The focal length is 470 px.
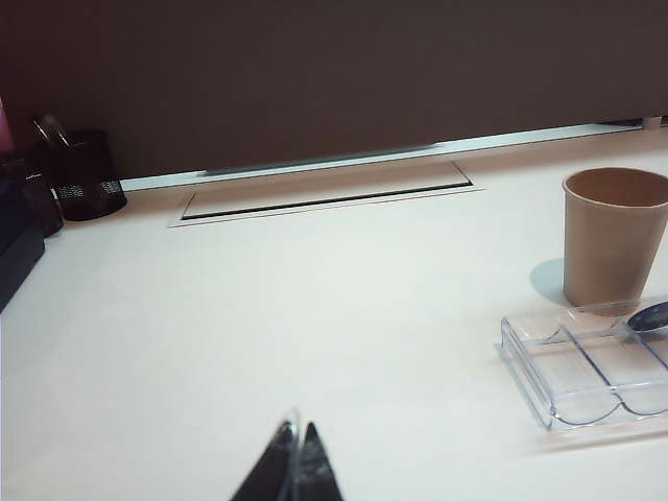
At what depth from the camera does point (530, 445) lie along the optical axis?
263 mm

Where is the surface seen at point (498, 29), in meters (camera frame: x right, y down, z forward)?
(0.204, -0.291, 0.625)

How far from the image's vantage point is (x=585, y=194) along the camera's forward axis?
14.54 inches

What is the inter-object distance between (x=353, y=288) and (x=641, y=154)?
0.469m

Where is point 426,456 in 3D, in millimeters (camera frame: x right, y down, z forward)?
(46, 113, 263)

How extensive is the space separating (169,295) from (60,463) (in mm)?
178

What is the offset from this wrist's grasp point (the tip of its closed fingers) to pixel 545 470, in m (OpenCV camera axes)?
(0.115, 0.076, 0.154)

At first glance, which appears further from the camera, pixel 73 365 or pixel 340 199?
pixel 340 199

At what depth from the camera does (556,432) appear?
268mm

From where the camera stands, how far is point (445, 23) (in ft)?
2.021

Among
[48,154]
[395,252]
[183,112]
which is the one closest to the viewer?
[395,252]

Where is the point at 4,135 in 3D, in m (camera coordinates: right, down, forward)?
(-0.407, -0.141, 0.571)

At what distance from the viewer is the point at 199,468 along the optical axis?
273mm

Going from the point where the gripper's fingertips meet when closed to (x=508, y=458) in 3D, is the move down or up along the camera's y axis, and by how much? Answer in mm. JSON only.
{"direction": "down", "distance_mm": 74}

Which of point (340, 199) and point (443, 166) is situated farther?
point (443, 166)

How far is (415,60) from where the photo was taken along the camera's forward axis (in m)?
0.636

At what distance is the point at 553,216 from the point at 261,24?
16.58 inches

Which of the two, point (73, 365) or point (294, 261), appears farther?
point (294, 261)

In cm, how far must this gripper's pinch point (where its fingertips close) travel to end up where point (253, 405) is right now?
23.0

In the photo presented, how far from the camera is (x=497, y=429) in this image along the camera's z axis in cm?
27.4

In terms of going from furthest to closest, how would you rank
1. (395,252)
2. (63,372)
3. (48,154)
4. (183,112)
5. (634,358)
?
1. (183,112)
2. (48,154)
3. (395,252)
4. (63,372)
5. (634,358)

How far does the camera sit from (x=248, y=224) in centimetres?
56.7

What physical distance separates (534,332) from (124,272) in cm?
39.3

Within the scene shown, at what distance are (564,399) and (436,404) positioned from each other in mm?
76

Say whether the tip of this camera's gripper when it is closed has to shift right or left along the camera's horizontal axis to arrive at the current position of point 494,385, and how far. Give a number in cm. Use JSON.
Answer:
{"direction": "right", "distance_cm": 10.6}

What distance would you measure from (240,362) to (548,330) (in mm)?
225

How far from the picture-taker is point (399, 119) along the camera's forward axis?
2.211ft
